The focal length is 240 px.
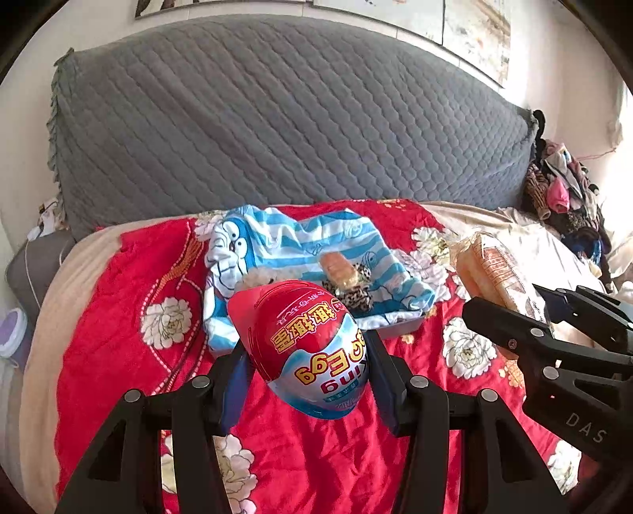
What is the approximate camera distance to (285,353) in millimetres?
89

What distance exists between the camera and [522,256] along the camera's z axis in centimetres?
59.1

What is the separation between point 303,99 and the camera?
0.529 m

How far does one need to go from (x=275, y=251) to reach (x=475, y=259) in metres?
0.369

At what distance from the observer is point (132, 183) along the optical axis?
0.490m

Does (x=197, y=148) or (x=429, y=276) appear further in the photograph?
(x=197, y=148)

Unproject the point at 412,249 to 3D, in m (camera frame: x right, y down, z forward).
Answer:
(0.212, -0.047, 0.494)

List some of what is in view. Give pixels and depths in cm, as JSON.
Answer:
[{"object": "red floral bedspread", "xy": [119, 348], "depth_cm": 25.9}, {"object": "grey tray", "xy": [400, 326], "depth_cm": 32.7}, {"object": "packet", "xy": [491, 273], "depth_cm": 10.4}, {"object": "small wrapped bun", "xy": [336, 269], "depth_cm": 36.8}]

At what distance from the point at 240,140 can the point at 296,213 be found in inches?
9.66

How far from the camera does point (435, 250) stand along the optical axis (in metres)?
0.490

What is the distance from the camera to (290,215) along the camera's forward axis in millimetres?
565

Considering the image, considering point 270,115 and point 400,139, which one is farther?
point 400,139

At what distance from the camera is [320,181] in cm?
66.9

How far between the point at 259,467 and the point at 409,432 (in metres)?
0.228

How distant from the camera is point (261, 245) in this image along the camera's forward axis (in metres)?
0.419

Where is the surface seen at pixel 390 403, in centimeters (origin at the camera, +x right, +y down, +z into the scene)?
(2.6, 4.5, 7.1)

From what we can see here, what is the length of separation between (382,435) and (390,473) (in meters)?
0.051

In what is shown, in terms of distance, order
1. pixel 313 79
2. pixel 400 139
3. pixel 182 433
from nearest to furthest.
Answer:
pixel 182 433 < pixel 313 79 < pixel 400 139
